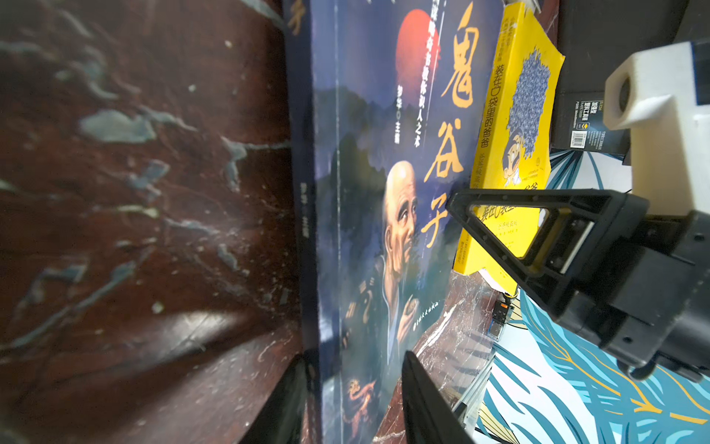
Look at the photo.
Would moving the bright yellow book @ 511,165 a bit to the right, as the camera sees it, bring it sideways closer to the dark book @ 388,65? no
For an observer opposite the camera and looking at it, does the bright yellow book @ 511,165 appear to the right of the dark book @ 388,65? no
